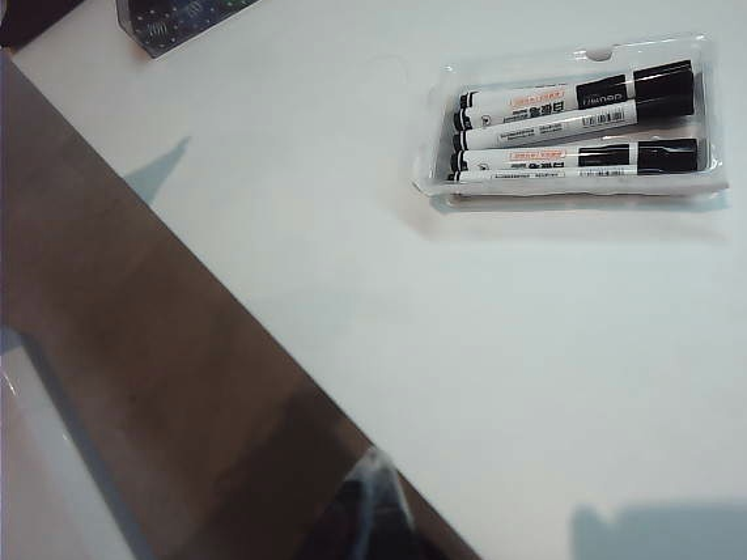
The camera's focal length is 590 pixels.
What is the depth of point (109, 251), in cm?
45.7
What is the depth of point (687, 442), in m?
0.28
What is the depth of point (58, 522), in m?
0.36
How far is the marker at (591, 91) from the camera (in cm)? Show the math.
True span ≈ 14.2 cm
Opposite edges: (455, 112), (693, 76)
Span in the image = √((693 - 455)² + (112 - 76)²) = 241 px
Distance = focal length · true span / span in the image = 590 · 14.2 / 241 = 34.8 cm
